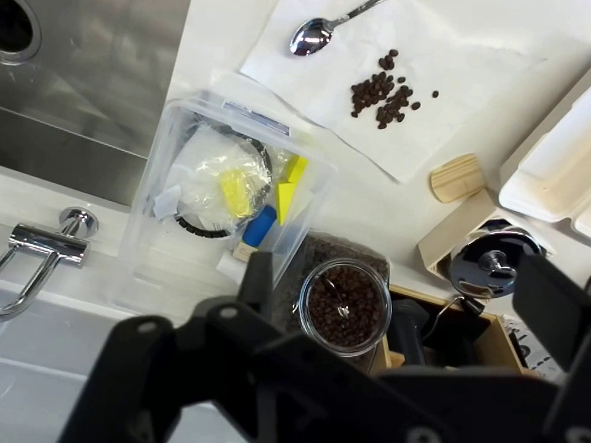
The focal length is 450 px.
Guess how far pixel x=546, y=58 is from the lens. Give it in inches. 20.9 in
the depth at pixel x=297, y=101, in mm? 571 mm
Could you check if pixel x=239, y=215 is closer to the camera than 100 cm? yep
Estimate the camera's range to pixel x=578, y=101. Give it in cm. 48.7 cm
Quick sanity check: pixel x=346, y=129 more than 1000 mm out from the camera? nope
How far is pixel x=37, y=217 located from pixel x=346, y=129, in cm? 47.6 cm
